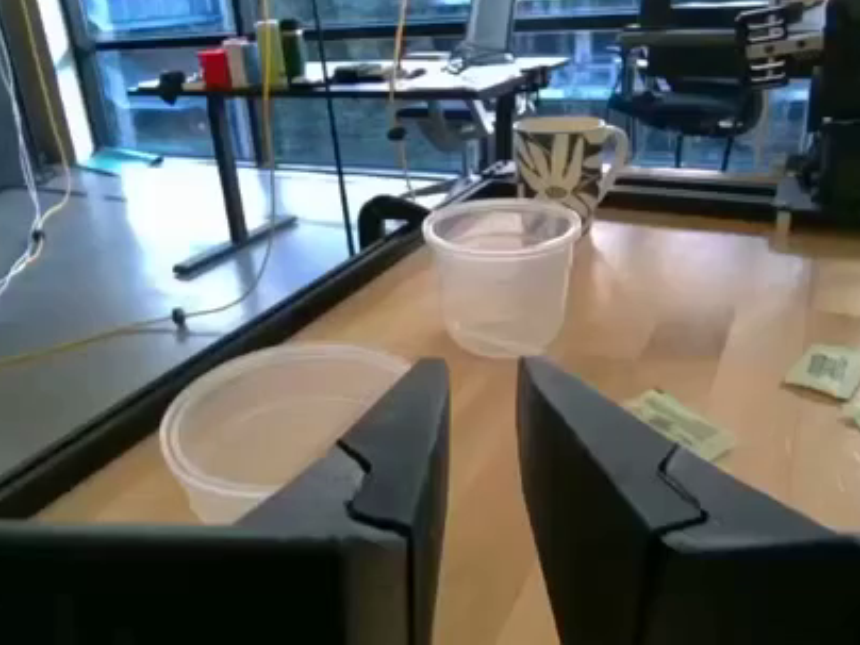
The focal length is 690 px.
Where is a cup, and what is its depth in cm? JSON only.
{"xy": [560, 141], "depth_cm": 61.7}
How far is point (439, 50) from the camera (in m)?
3.546
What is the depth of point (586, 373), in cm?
44.2
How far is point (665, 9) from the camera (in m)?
1.172
